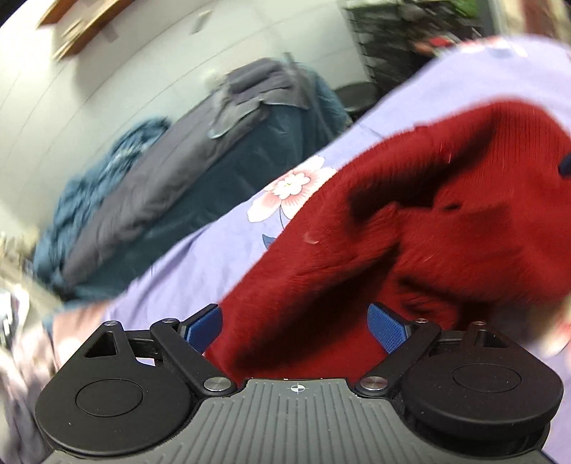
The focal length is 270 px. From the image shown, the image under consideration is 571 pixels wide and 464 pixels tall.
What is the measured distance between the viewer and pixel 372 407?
53mm

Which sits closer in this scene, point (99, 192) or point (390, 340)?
point (390, 340)

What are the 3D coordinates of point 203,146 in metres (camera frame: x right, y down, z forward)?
(-0.303, -0.315, 0.800)

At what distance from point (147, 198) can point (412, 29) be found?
4.259 feet

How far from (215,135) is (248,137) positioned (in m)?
0.110

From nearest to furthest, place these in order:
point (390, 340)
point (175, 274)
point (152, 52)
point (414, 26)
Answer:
point (390, 340)
point (175, 274)
point (414, 26)
point (152, 52)

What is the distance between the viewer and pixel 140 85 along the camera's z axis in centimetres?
113.0

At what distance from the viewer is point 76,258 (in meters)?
0.905

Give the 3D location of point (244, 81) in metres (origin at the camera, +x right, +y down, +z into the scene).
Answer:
(-0.188, -0.586, 0.833)

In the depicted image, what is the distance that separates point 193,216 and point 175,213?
7.1 centimetres

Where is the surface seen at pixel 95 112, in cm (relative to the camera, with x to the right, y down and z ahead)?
(-121.1, -78.8, 113.0)

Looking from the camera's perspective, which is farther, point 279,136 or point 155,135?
point 155,135

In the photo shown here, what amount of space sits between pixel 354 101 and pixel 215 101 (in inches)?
27.03

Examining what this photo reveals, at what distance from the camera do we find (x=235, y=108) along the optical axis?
803 mm

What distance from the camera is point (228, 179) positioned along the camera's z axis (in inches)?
35.76

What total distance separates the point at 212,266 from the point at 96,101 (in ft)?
5.042

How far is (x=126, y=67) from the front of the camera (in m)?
1.035

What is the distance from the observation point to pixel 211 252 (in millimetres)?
431

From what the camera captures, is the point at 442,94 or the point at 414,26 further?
the point at 414,26

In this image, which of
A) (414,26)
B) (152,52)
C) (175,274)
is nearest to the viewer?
(175,274)

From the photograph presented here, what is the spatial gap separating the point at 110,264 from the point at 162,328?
1169 mm

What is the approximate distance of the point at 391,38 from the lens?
828 mm

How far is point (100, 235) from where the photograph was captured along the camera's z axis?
2.924 feet
